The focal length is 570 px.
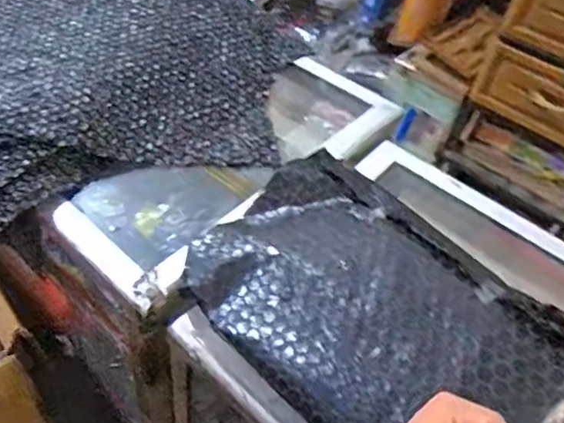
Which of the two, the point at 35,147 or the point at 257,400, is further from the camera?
the point at 35,147

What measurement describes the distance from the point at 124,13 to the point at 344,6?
1.608 m

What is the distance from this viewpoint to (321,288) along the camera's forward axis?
19.34 inches

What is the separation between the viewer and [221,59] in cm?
75.3

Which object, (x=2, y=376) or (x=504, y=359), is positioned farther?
(x=2, y=376)

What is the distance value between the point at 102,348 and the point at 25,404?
5.45 inches

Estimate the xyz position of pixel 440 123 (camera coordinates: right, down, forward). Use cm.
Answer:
(47.8, -27.3, 185.6)

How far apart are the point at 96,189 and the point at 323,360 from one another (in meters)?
0.319

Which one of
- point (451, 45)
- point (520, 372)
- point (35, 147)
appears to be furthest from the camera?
point (451, 45)

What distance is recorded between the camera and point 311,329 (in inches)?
18.66

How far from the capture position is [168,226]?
0.651 m

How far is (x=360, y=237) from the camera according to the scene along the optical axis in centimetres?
52.9

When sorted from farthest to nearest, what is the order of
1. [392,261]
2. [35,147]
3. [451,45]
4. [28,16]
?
[451,45], [28,16], [35,147], [392,261]

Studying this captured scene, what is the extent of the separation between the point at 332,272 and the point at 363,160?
252 mm

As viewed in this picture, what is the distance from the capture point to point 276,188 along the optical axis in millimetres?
590

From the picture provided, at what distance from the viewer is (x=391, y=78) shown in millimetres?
1936

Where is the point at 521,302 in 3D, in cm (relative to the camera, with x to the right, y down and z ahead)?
(17.9, 6.9, 47.3)

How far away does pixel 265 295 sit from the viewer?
1.646 ft

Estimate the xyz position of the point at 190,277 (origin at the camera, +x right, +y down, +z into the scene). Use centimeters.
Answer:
(-8.5, 6.1, 52.4)

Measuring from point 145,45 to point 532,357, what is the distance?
54.4 cm

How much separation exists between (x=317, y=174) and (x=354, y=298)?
0.154 meters

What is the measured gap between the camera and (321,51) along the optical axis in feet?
7.622

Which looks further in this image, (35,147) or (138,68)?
(138,68)
